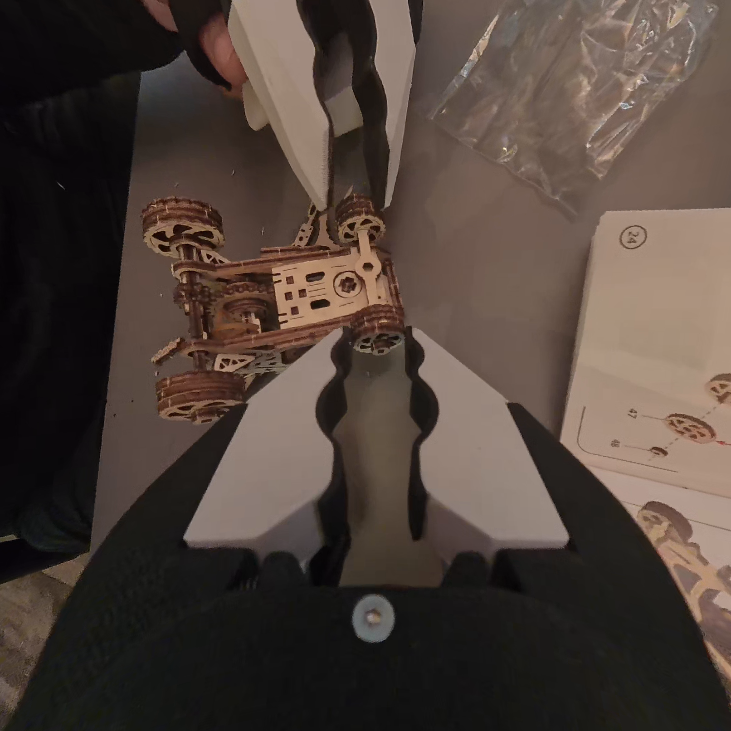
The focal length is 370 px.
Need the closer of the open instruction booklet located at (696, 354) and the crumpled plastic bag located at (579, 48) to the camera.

The open instruction booklet

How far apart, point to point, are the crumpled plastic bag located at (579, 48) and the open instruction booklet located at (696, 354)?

0.123 m

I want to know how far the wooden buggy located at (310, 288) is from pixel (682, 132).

0.154 m

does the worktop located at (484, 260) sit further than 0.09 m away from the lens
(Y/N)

Y

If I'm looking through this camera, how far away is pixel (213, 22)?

0.149 m

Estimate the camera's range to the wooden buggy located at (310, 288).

0.162 m

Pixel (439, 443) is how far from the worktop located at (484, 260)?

0.110 m

